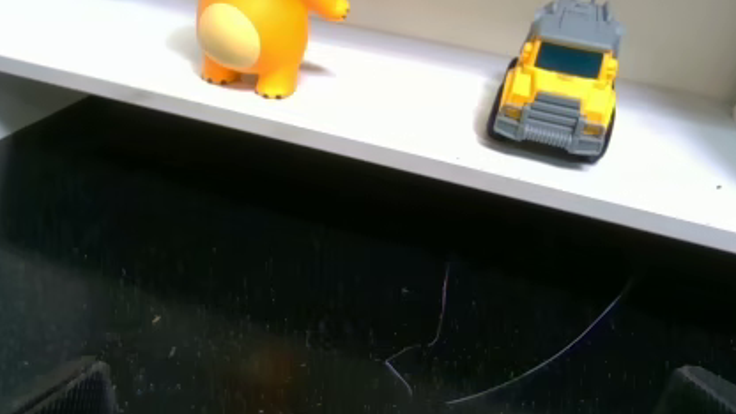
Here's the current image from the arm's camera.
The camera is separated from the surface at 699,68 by 0.423 metres.
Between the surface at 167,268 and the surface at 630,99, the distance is 0.331 metres.
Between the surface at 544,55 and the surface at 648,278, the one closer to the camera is the surface at 544,55.
